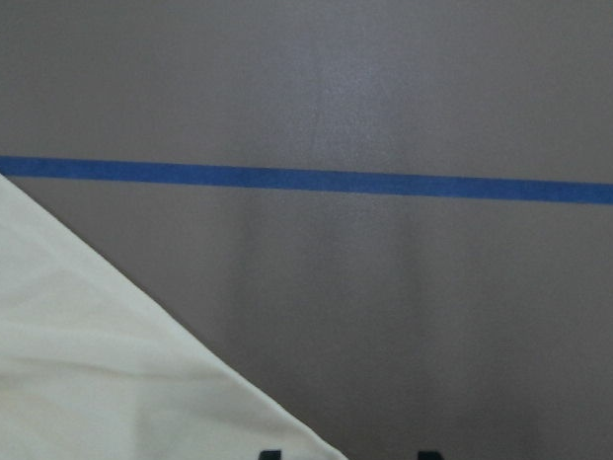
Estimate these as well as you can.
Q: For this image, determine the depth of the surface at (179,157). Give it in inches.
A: 8.3
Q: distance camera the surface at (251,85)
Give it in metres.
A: 0.223
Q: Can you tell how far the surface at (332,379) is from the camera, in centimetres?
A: 17.5
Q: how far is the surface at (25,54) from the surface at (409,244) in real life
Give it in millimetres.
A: 215
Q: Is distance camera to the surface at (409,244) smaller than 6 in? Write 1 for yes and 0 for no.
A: 0
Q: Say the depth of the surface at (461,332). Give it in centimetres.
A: 18.0
